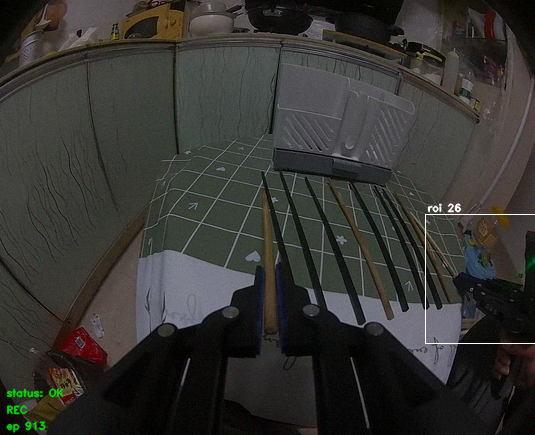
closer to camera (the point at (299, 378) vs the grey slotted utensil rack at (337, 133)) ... The point at (299, 378)
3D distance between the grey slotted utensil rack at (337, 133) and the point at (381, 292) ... 25 cm
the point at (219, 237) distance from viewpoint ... 22 cm
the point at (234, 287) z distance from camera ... 18 cm
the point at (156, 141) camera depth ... 73 cm
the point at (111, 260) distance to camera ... 60 cm
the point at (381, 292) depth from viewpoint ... 19 cm
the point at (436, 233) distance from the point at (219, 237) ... 36 cm
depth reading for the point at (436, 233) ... 28 cm
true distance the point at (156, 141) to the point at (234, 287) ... 81 cm
